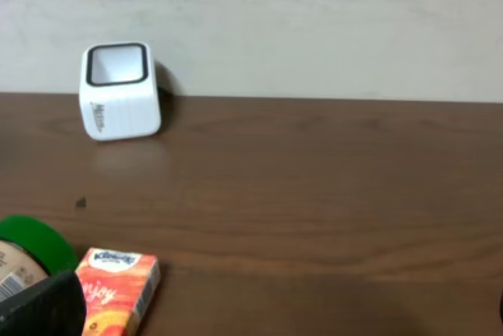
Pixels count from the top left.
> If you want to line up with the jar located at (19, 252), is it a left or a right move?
left
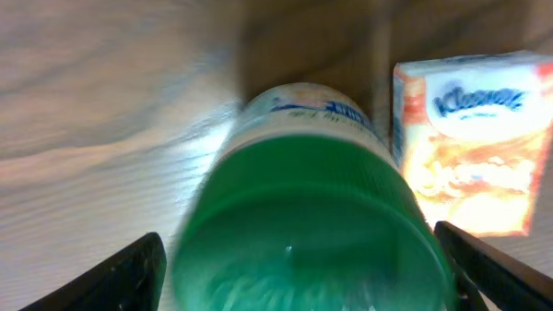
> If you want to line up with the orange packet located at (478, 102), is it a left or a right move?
right
